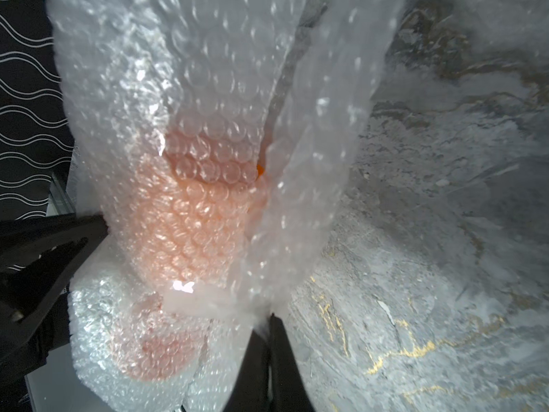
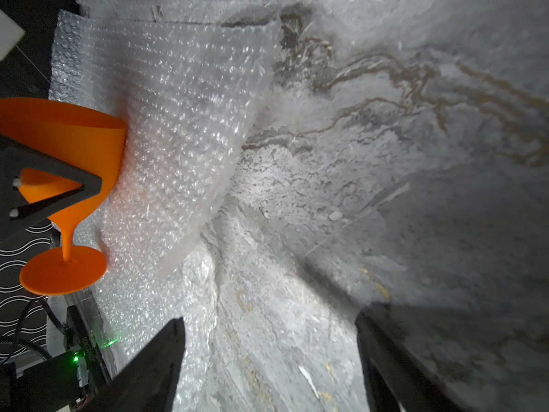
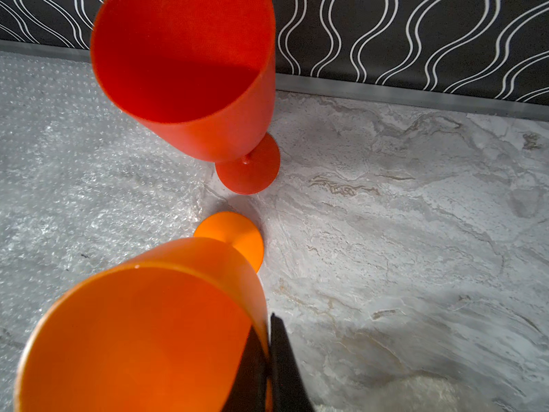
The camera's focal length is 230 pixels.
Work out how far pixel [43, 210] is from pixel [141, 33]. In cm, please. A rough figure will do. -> ~25 centimetres.
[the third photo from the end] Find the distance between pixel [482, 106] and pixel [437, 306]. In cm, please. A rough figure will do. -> ~10 centimetres.
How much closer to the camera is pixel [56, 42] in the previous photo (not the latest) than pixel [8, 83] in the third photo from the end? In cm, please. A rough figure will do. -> 5 centimetres.
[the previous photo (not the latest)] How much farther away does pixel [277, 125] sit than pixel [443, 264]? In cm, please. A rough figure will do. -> ~4 centimetres.
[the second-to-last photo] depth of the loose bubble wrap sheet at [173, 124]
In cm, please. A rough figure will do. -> ~17 centimetres.
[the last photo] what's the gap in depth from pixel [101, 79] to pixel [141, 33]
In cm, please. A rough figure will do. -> ~2 centimetres.
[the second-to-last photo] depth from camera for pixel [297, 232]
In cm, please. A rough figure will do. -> ~12 centimetres.
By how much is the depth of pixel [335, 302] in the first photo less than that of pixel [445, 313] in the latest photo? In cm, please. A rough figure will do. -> 7 centimetres.
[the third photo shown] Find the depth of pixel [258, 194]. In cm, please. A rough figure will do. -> ~26 centimetres.
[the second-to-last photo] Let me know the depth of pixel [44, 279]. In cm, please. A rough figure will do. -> ~25 centimetres.
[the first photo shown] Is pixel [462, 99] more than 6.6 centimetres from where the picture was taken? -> Yep.
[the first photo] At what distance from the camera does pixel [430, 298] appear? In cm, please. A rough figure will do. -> ~13 centimetres.
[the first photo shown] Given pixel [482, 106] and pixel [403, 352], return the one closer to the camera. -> Pixel [482, 106].
